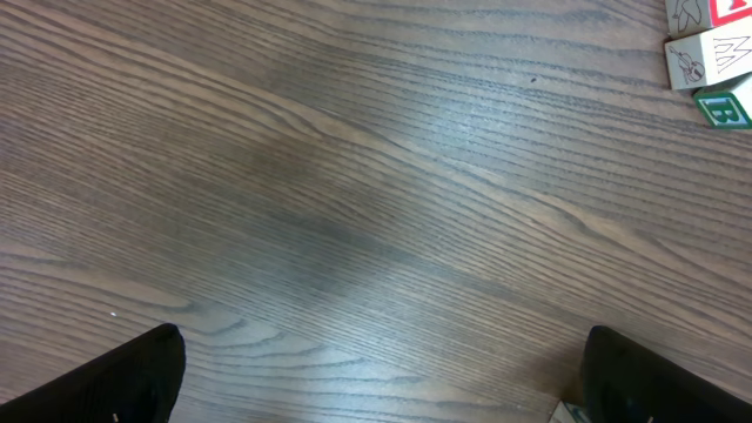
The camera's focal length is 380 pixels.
[request] Do I correct left or right to get aligned with the cube at (709, 58)?
[reply] right
[request] Is the gripper going to be short of the cube at (709, 58) even after moving 0.29 meters in the direction it points?
[reply] no
[request] In the image seen by the wrist camera, must the arm shift upward or downward to aim at the cube at (709, 58)?
[reply] up
